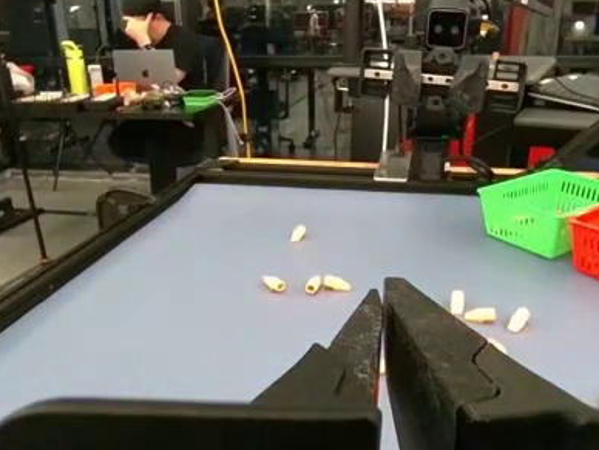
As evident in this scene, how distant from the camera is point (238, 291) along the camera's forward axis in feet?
1.576

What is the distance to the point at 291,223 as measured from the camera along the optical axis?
2.094 ft

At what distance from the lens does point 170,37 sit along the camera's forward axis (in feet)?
8.413

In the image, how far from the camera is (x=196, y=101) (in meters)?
2.196

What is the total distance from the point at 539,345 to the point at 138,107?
2.009m

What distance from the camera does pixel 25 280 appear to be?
1.564ft

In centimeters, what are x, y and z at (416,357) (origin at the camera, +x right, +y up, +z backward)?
(1.8, -2.0, -7.7)

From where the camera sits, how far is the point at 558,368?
362 millimetres

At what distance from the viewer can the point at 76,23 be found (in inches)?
123.81

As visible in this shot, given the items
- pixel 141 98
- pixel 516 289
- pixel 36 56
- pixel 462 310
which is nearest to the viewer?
pixel 462 310

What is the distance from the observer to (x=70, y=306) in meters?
0.460

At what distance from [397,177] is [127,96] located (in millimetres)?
1765

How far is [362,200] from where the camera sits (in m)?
0.716

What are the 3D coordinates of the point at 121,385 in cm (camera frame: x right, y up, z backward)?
(-12.5, -11.3, -35.9)

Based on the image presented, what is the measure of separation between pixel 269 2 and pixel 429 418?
3527 mm

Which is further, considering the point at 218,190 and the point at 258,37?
the point at 258,37

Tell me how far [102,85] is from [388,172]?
6.522ft

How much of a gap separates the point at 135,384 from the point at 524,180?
50.6 centimetres

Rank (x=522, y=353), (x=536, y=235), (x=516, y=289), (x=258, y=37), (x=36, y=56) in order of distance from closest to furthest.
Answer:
(x=522, y=353)
(x=516, y=289)
(x=536, y=235)
(x=36, y=56)
(x=258, y=37)

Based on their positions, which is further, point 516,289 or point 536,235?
point 536,235

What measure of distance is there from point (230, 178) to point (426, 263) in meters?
0.385

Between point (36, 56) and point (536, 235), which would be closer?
point (536, 235)

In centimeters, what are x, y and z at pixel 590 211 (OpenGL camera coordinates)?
(30.6, 1.5, -50.8)
